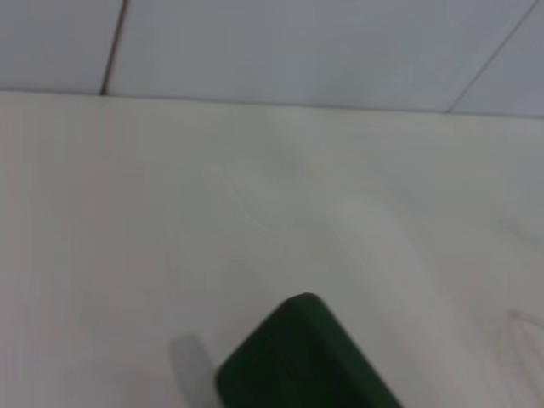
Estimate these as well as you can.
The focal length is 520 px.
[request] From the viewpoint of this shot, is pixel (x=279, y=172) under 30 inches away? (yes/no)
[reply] yes
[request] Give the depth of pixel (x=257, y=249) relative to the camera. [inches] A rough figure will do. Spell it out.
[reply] thirteen inches
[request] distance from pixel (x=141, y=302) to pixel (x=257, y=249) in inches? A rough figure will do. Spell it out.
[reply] three inches
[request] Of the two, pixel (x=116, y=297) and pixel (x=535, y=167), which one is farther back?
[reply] pixel (x=535, y=167)
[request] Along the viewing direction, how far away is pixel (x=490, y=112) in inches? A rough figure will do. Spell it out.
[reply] twenty-five inches
